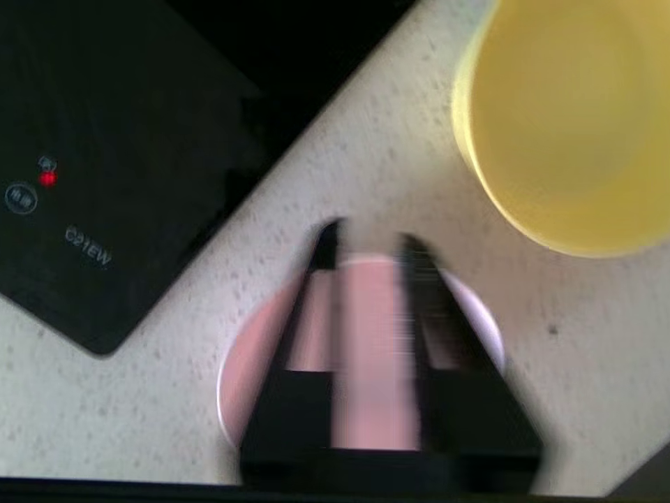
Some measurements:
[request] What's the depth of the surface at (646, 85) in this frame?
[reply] It's 21.0 cm away.
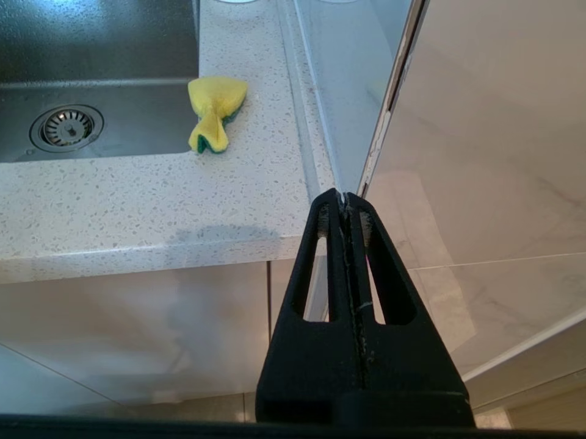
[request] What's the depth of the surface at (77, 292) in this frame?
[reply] It's 35.4 cm away.
